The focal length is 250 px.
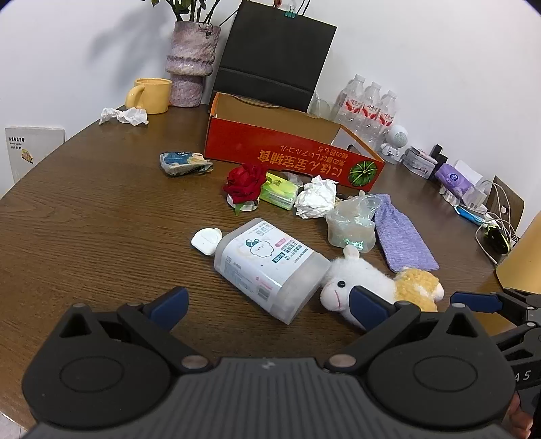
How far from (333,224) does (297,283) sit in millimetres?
127

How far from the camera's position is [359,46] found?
0.59 metres

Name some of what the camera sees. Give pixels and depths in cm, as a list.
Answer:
- green tissue pack [279,191]: 32.9 cm
- yellow mug [150,95]: 47.3 cm
- white earbud case [206,240]: 23.4 cm
- blue wrapper [184,162]: 31.8 cm
- red cardboard box [287,155]: 40.4 cm
- frosted plastic jar [271,267]: 18.9 cm

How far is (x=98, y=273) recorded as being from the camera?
0.594 ft

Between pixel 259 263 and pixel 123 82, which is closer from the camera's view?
pixel 259 263

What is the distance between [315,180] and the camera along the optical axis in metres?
0.36

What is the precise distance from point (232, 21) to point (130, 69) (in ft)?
1.14

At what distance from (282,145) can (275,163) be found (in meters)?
0.04

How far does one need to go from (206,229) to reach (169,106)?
50.9 centimetres

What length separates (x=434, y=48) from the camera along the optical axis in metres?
0.56

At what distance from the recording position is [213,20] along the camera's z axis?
52.7 cm

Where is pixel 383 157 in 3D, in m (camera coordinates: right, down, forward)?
(0.388, -0.232, 0.773)

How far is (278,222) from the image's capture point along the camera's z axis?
0.31 metres

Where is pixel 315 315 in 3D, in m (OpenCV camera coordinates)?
(0.042, 0.081, 0.218)

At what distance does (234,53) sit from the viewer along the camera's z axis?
20.31 inches

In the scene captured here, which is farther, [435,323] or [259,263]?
[259,263]

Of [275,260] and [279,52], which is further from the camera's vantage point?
[279,52]

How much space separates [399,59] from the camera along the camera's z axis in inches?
24.00
